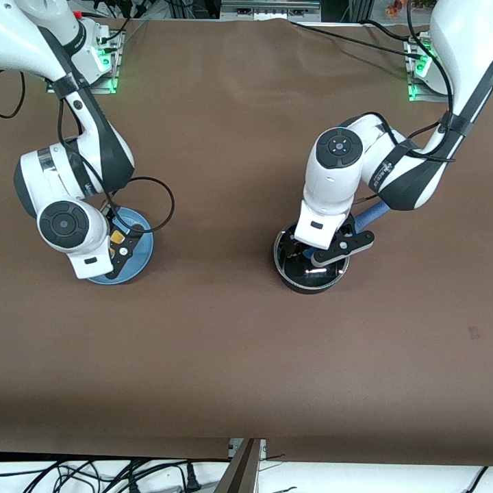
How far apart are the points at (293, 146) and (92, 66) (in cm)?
59.4
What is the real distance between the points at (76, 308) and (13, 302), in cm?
15.1
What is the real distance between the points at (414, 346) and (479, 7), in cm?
70.4
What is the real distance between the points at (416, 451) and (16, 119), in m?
1.304
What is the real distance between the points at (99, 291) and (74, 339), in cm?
12.2
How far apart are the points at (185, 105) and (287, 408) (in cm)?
83.7
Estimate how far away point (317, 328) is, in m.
1.044
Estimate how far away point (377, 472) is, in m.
0.954
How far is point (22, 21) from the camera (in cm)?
62.2
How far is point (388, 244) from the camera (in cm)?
111.2
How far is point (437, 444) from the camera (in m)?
0.966
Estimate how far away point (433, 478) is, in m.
0.951
